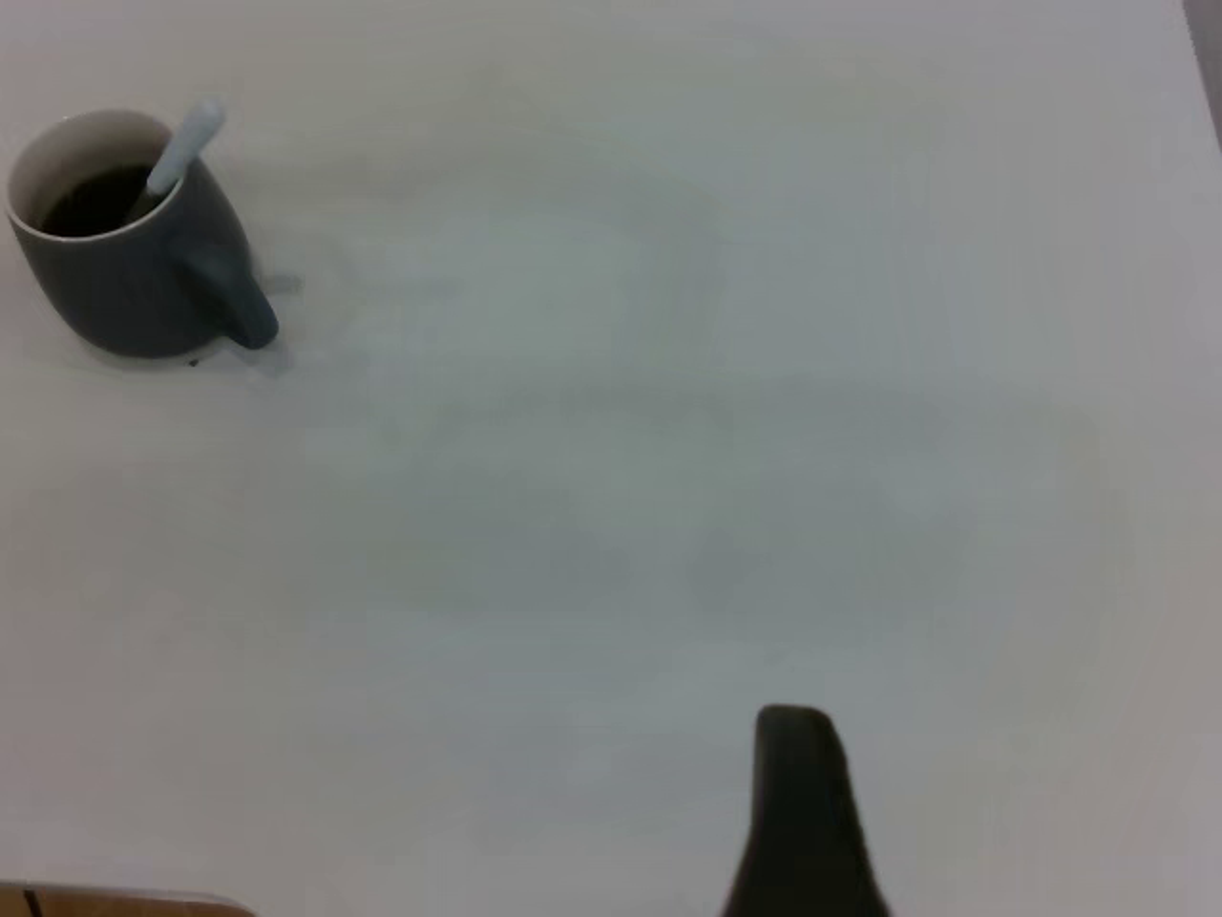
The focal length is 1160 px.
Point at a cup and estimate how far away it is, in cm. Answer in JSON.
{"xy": [126, 266], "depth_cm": 52.3}
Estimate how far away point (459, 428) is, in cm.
55.7
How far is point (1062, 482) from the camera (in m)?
0.538
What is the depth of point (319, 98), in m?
0.667
